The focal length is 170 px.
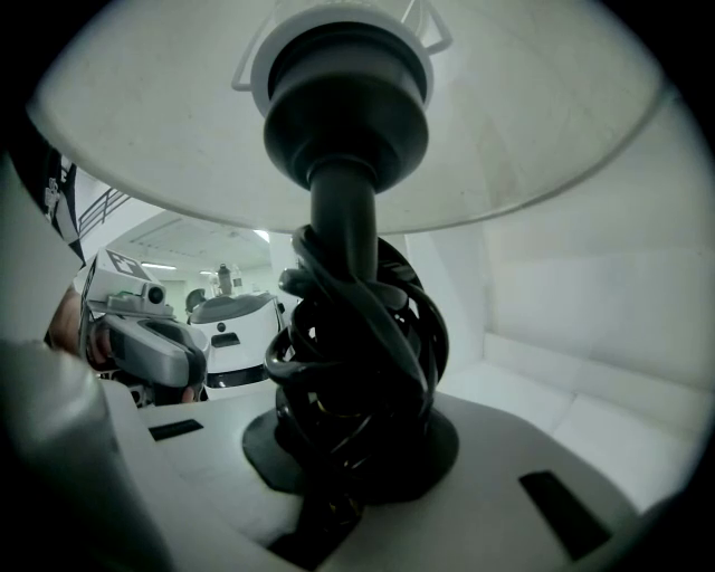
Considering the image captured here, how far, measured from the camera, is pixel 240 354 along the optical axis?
76.8cm

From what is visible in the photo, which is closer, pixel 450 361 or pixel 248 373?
pixel 450 361

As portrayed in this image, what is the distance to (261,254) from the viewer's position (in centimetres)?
321.6

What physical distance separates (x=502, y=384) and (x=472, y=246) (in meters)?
0.355

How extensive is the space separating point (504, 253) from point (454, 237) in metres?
0.140

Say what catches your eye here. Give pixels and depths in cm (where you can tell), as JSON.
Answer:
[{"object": "dark stem", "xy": [342, 235], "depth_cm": 5.9}, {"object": "black cord", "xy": [359, 346]}]

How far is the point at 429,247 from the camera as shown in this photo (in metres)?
0.363

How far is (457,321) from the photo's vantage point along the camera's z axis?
0.386 m

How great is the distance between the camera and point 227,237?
2.859 m

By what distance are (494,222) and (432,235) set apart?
18.7 centimetres

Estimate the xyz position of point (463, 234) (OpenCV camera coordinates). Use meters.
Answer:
(0.272, -0.136, 0.389)

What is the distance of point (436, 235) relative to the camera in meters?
0.367

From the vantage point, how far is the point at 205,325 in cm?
71.2

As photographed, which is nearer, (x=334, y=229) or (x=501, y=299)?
(x=334, y=229)

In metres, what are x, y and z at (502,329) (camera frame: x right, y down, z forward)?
(0.389, 0.116, 0.369)

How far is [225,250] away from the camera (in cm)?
291.9

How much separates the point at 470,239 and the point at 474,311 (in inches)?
7.57

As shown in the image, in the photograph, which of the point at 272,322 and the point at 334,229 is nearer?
the point at 334,229
